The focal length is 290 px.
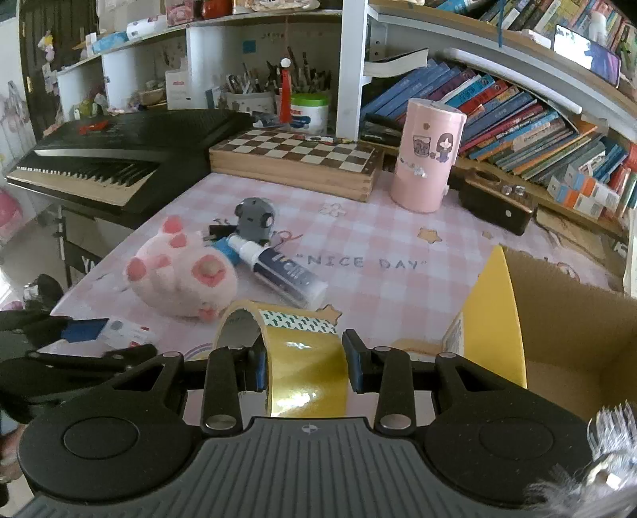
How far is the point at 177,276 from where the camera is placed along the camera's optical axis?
232 mm

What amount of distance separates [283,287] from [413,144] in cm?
27.0

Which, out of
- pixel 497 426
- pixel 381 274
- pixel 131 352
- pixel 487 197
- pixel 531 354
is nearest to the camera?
pixel 497 426

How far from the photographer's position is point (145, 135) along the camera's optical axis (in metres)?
0.558

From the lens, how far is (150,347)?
0.203m

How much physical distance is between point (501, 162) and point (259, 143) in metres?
0.495

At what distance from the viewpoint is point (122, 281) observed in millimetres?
300

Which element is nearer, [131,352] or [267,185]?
[131,352]

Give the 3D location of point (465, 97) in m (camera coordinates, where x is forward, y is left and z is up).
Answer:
(0.454, -0.309, 0.325)

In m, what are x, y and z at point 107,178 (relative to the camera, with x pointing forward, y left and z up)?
(0.475, 0.394, 0.171)

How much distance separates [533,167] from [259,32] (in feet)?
2.637

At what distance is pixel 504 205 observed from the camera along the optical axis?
1.277ft

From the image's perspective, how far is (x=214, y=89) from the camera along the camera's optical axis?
0.673 metres

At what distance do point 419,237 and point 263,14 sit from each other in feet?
1.784

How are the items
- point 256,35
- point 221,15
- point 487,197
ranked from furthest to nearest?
point 256,35 > point 221,15 > point 487,197

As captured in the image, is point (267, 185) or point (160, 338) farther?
point (267, 185)

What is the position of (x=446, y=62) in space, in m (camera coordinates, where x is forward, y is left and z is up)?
(0.436, -0.272, 0.395)

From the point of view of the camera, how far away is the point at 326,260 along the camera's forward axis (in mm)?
338

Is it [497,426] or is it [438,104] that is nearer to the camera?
[497,426]

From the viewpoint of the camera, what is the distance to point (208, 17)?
0.477 metres

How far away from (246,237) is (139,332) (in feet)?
0.485

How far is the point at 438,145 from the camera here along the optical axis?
352mm

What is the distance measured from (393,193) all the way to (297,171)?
152 millimetres
